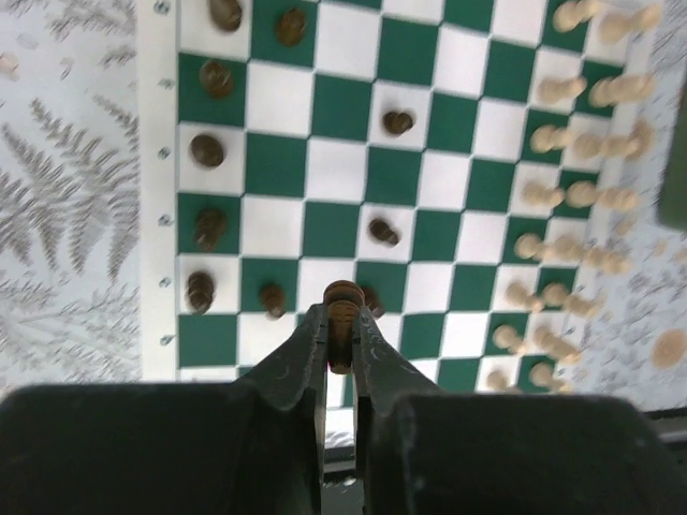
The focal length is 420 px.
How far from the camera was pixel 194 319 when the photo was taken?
0.849ft

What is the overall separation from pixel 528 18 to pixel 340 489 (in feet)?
1.180

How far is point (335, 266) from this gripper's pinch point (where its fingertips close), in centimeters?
12.6

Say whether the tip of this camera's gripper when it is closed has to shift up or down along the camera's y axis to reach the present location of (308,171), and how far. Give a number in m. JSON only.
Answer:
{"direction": "up", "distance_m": 0.074}

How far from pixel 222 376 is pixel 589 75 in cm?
32.4

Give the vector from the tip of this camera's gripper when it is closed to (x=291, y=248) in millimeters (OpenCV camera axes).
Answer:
(-32, -27, 114)

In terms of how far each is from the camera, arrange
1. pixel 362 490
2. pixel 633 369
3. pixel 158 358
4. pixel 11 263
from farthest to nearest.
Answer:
1. pixel 633 369
2. pixel 362 490
3. pixel 158 358
4. pixel 11 263

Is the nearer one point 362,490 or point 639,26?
point 639,26

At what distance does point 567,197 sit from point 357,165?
0.165 metres

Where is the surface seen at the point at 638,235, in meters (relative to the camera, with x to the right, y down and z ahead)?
(0.239, -0.021, 0.338)

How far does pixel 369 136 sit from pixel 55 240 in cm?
18.9

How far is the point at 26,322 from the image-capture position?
23.5 centimetres

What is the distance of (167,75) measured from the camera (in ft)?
0.728

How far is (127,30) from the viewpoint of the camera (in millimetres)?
213

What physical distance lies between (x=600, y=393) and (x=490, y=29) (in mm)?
286

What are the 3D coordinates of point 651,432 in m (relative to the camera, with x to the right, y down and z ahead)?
(0.023, 0.013, 0.031)

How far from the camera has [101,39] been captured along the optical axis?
21.1 centimetres

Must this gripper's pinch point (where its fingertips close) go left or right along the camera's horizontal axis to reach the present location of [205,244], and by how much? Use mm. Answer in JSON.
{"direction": "left", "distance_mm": 76}

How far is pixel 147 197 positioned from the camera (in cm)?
23.4

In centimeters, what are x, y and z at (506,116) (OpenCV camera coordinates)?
(10.8, -9.8, 28.0)

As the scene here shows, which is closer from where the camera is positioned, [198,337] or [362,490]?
[198,337]

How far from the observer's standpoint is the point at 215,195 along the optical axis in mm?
244

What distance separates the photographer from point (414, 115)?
0.262m

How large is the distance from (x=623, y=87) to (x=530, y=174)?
0.075 meters

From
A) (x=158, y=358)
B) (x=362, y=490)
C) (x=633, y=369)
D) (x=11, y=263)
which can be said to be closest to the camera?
(x=11, y=263)

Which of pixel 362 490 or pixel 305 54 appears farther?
pixel 362 490

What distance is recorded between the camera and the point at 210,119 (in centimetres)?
23.3
